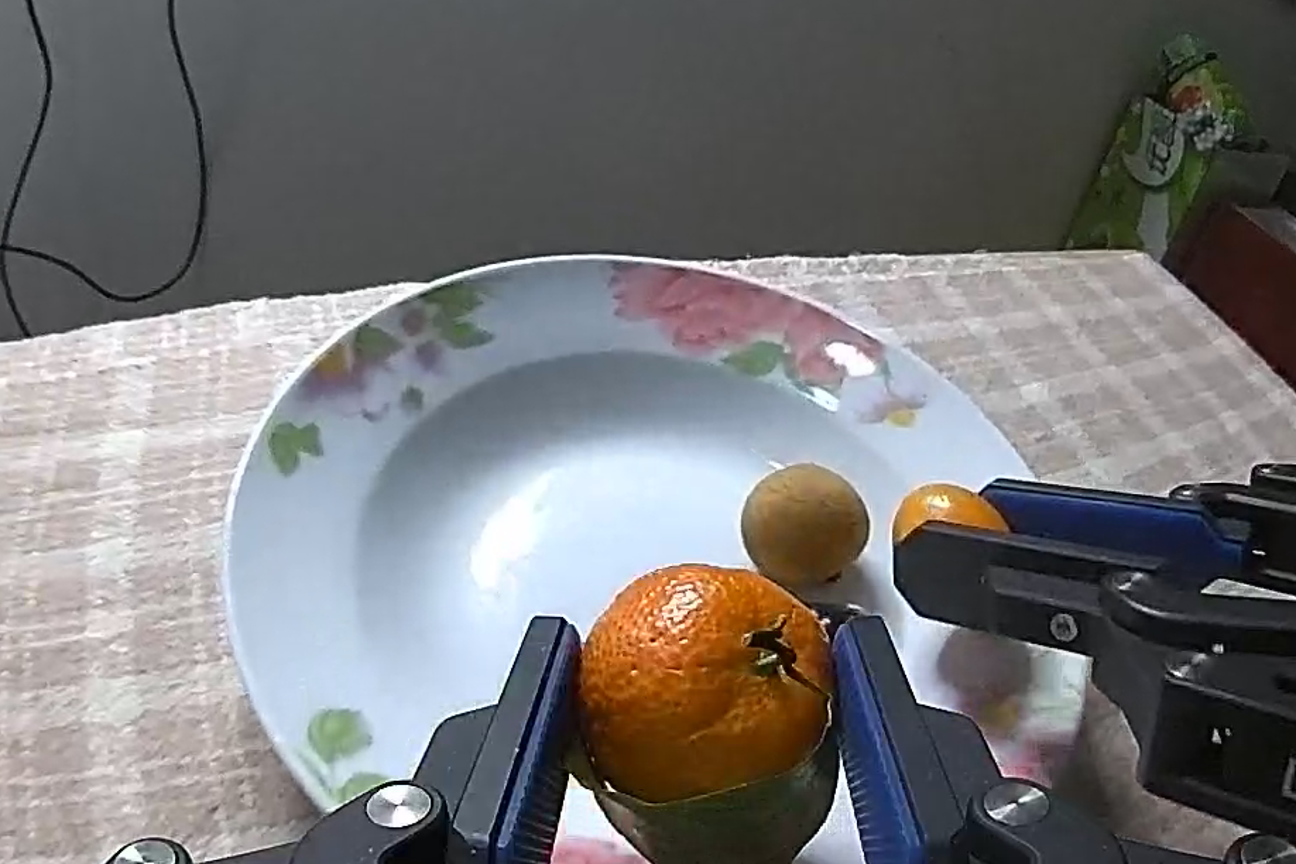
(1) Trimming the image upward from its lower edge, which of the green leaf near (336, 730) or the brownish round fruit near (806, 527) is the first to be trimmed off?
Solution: the green leaf
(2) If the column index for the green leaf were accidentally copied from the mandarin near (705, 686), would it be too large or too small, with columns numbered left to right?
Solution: too large
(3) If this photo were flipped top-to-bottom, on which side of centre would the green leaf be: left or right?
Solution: left
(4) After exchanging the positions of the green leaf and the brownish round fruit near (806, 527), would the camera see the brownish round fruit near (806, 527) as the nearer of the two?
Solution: yes
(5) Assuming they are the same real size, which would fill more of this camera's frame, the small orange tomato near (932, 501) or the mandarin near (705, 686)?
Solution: the mandarin
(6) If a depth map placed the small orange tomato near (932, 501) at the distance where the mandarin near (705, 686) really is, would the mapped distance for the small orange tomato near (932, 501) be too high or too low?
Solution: too low
